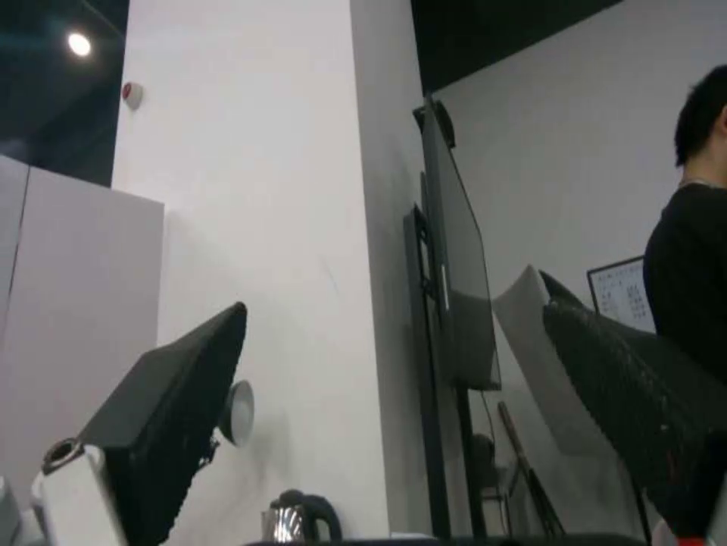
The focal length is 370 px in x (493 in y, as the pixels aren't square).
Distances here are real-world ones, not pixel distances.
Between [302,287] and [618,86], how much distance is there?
3039mm

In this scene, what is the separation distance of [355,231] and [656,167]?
273.0 centimetres

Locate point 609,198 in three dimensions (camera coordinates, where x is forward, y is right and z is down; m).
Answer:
(2.766, 1.857, -0.442)

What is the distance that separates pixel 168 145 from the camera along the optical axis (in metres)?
1.53

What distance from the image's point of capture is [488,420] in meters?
2.82

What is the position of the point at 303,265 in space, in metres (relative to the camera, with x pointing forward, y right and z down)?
(1.121, -0.188, -0.023)

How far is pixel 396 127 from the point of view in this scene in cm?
150.1

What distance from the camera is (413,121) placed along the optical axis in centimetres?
176.5

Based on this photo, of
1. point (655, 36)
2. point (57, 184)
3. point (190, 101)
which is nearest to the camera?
point (57, 184)

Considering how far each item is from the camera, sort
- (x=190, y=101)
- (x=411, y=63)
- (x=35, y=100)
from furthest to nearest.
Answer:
1. (x=35, y=100)
2. (x=411, y=63)
3. (x=190, y=101)

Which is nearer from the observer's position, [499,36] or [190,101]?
[190,101]

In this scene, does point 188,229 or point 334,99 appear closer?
point 334,99

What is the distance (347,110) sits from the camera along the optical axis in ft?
3.83

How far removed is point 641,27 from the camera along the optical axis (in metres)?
2.87

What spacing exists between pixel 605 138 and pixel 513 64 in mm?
934

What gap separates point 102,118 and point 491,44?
13.006 feet

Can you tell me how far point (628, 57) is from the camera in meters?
2.87

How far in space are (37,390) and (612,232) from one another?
328.6cm

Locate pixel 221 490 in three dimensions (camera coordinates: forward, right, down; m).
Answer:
(1.101, -0.432, 0.483)

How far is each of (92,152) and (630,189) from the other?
5.07m

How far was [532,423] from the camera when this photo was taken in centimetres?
304.6

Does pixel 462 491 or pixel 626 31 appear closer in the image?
pixel 462 491

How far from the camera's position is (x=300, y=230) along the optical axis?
1151 millimetres
